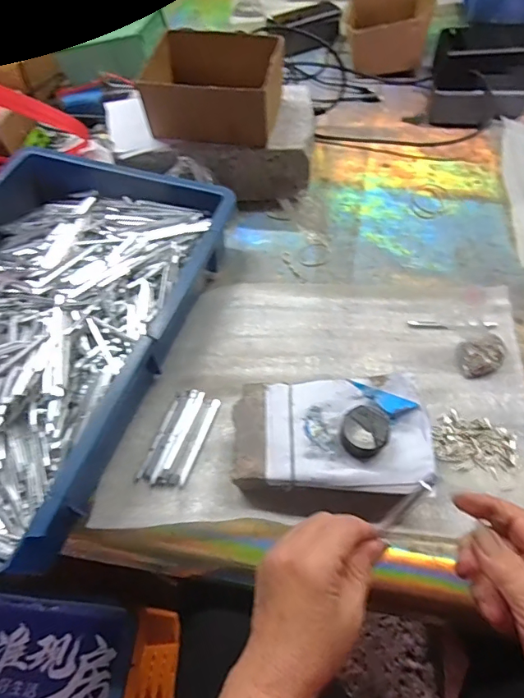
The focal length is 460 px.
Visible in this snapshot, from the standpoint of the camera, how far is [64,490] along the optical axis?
349 millimetres

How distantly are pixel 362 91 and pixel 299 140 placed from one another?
9.56 inches

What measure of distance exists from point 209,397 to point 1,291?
24.0 cm

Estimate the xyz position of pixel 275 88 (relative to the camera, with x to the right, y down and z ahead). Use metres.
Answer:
(0.016, -0.299, 0.526)

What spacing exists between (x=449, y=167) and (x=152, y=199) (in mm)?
398

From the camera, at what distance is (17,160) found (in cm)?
53.8

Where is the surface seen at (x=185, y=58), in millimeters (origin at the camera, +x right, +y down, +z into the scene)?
(-92, -347, 549)

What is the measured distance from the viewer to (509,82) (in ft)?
2.027

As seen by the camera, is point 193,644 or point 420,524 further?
point 193,644

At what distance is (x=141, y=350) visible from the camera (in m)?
0.402

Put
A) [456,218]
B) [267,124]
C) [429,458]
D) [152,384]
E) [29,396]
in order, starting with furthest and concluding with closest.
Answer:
1. [456,218]
2. [267,124]
3. [152,384]
4. [29,396]
5. [429,458]

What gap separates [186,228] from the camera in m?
0.523

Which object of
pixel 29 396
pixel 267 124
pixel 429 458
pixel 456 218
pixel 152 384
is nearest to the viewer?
pixel 429 458

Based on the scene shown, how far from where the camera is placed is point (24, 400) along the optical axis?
421mm

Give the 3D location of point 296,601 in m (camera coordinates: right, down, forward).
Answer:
(0.020, 0.147, 0.267)

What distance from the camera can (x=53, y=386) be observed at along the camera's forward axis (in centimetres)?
41.9

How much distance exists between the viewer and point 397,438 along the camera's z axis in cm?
38.8

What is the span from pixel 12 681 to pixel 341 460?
515 millimetres

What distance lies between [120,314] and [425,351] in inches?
12.43

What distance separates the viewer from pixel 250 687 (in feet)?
0.846

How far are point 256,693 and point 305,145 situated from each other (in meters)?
0.527

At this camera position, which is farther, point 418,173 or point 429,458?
point 418,173

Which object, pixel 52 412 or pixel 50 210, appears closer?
pixel 52 412
